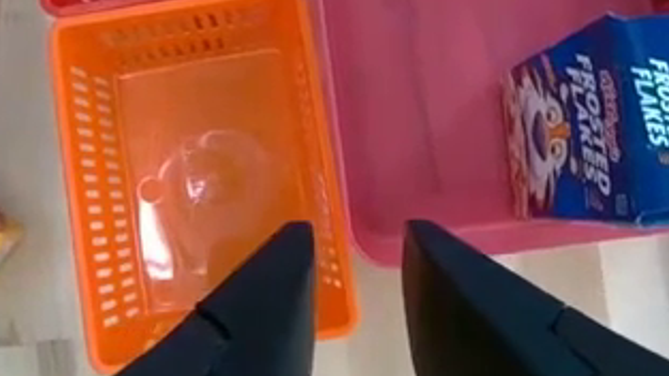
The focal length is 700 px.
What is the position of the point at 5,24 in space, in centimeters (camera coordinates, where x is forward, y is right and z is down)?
(34.7, -17.0, -8.4)

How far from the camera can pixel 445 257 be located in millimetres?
92

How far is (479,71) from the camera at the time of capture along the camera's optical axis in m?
0.356

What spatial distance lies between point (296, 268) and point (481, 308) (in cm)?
2.3

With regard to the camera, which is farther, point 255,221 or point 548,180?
point 255,221

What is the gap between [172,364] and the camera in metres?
0.064

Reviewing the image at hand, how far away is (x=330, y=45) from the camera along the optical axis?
13.95 inches

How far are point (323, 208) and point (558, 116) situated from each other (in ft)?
0.355

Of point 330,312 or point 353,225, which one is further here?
point 353,225

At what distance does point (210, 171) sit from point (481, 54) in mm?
151

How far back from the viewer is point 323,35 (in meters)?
0.352

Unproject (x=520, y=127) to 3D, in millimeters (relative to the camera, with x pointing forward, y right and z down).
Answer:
(329, 87, -29)

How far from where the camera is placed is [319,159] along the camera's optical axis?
30.8cm

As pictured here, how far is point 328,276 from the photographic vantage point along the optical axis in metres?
0.325

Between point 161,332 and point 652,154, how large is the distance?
22.2cm

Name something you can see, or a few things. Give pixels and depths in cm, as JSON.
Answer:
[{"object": "pink tray", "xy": [449, 13], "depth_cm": 35.7}, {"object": "orange basket", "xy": [187, 165], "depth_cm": 34.7}]

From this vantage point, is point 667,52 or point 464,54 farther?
point 464,54

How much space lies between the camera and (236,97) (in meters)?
0.349
